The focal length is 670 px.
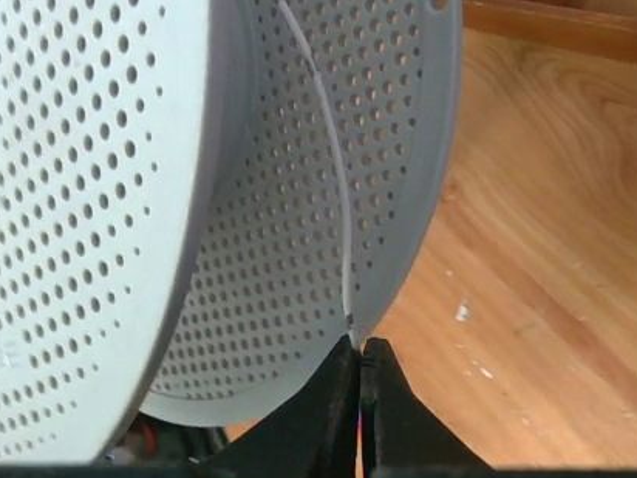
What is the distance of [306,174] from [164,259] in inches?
2.30

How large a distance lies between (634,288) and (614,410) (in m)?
0.064

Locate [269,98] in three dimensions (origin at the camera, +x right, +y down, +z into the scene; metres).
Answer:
(-0.010, -0.032, 0.153)

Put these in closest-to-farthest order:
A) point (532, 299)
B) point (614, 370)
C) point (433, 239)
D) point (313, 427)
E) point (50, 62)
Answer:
point (313, 427) < point (50, 62) < point (614, 370) < point (532, 299) < point (433, 239)

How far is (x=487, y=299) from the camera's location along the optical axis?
1.300 ft

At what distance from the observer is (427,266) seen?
1.436ft

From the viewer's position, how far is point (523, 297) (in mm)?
378

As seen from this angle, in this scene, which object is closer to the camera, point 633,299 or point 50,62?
point 50,62

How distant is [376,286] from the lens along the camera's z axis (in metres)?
0.146

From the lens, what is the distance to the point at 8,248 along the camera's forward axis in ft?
0.418

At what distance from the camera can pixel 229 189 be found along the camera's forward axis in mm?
158

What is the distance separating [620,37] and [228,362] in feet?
0.914

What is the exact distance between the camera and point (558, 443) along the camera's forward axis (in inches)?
13.40

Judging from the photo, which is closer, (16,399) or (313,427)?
(313,427)

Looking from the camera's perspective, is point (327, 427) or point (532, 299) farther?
point (532, 299)

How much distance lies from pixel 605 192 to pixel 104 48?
1.030 ft

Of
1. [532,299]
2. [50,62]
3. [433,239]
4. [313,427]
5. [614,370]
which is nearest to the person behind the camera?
[313,427]

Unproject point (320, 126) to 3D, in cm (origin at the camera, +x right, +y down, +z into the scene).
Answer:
(0.1, -2.5, 14.9)

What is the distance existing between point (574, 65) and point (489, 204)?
9.7 cm

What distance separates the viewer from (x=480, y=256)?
1.337ft

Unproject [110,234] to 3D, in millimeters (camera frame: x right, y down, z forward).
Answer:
(-32, -1, 108)

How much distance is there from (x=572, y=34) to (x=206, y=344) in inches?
11.80

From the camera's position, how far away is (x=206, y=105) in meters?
0.091
